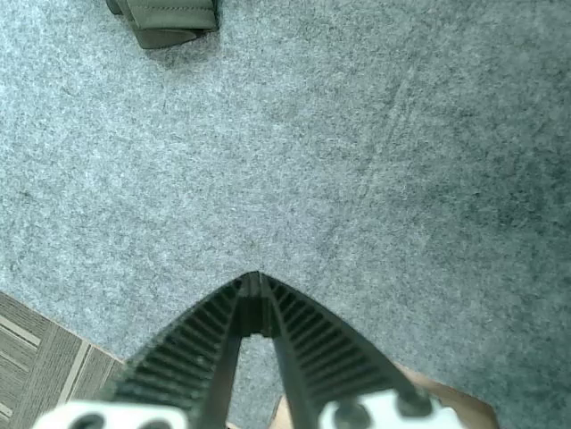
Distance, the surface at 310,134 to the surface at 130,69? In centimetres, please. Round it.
13 cm

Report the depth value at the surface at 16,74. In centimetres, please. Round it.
30 cm

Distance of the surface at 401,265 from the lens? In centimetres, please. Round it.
24 cm

